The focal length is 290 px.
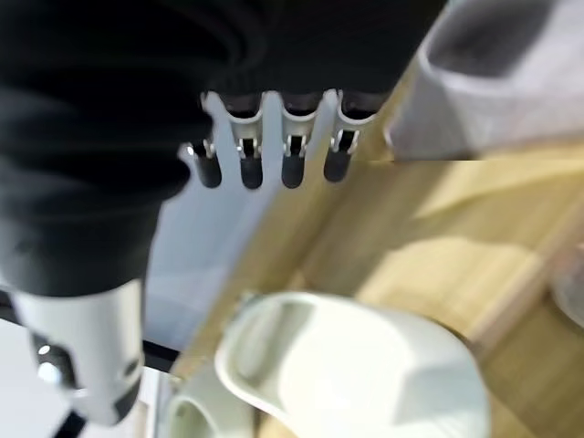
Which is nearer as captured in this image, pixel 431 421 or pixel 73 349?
pixel 73 349

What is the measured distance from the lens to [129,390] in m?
0.08

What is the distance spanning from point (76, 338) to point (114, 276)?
0.060ft

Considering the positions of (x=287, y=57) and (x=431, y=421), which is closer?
(x=287, y=57)

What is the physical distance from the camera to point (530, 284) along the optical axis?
13.1 centimetres

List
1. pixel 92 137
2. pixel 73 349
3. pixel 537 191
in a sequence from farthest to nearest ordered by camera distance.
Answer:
1. pixel 537 191
2. pixel 73 349
3. pixel 92 137

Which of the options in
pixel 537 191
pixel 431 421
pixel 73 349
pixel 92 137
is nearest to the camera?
pixel 92 137

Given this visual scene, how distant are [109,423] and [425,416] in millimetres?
105

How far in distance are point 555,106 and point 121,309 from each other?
236 millimetres

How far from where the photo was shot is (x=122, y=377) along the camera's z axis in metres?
0.08

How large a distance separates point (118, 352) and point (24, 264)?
0.104ft

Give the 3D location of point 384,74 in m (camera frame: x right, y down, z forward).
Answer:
(0.026, -0.039, 0.071)

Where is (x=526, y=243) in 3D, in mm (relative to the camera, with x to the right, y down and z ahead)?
(117, 5, 136)

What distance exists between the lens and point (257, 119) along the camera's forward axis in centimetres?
13.1

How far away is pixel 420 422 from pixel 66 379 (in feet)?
0.37

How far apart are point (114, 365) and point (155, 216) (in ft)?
0.14

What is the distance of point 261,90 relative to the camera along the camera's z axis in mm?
70

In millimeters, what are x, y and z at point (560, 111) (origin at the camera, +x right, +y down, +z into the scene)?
(160, -69, 162)

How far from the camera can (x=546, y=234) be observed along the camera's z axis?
130 mm

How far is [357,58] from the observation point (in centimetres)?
6.5

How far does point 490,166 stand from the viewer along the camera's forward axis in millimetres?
168

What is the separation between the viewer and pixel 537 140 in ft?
0.56

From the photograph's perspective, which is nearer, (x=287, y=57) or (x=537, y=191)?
(x=287, y=57)
